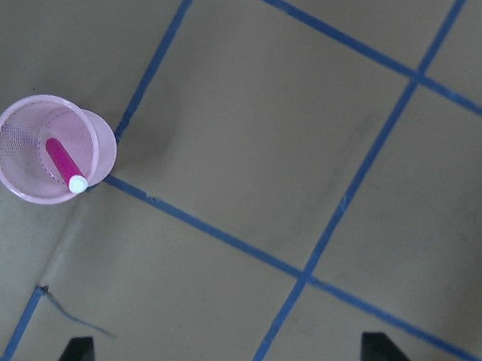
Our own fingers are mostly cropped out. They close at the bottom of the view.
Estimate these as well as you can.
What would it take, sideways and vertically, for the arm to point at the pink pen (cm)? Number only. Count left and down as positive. 10.4, -4.0
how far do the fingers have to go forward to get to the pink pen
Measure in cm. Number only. 18.8
